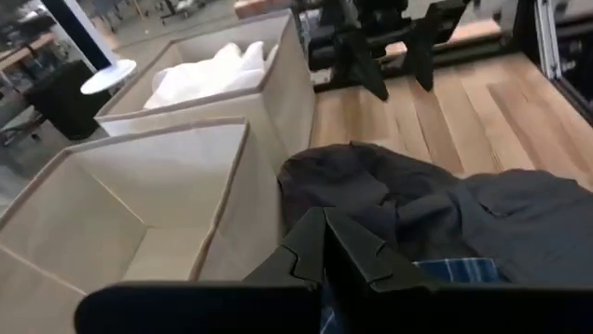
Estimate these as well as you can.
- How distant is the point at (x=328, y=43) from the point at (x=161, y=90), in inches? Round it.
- Roughly 13 inches in a straight line.
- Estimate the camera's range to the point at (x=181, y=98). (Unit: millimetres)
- I'd estimate 491 millimetres.
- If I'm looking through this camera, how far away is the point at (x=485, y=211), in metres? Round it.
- It's 0.33 metres away.
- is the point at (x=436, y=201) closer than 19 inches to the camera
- yes
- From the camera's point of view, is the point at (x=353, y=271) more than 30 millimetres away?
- yes
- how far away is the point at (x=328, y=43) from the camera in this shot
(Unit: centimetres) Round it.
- Roughly 34 centimetres from the viewpoint.
